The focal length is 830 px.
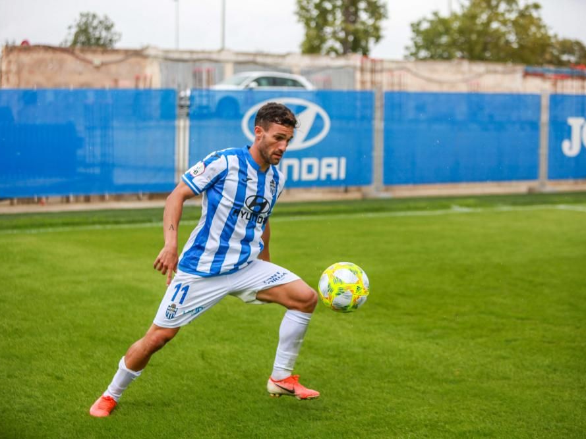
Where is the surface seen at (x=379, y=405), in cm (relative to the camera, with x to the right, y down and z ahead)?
(57, 122, 545)

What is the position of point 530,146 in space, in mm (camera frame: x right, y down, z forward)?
(5344, -1648, 18721)

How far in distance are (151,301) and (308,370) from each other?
8.89 ft

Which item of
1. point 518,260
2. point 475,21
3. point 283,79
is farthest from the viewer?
point 475,21

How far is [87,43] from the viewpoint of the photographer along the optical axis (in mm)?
35465

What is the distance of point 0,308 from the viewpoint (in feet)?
25.8

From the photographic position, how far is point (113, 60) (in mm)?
36622

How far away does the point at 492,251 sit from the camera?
11400 mm

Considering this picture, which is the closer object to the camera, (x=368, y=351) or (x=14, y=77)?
(x=368, y=351)

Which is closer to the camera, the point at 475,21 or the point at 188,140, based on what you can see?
the point at 188,140

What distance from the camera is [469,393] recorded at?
18.6 feet

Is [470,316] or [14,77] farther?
[14,77]

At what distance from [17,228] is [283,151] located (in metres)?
9.14

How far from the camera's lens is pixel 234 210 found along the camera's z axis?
5.29m

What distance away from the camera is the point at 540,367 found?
629cm

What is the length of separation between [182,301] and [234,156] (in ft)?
3.18

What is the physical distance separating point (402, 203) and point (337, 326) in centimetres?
949

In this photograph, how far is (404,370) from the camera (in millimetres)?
6184

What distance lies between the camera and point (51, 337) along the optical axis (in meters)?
6.90

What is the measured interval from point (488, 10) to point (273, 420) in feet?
141

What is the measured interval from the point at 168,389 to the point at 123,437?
876 mm

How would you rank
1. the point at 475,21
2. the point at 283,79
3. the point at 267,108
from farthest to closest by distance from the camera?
the point at 475,21, the point at 283,79, the point at 267,108

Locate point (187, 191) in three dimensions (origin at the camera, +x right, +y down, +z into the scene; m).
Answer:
(-0.64, -0.17, 5.08)
